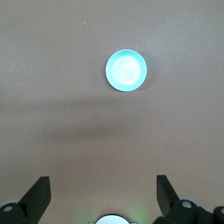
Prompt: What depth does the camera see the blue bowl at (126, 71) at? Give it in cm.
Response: Its depth is about 56.1 cm.

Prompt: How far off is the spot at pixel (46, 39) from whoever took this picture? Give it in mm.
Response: I'd estimate 564 mm.

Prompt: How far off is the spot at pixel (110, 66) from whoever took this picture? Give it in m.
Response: 0.548 m or so.

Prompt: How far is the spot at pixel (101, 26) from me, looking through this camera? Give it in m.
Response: It's 0.545 m away.

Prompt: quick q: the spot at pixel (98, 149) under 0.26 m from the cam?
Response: No

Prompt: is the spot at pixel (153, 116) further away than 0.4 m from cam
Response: Yes

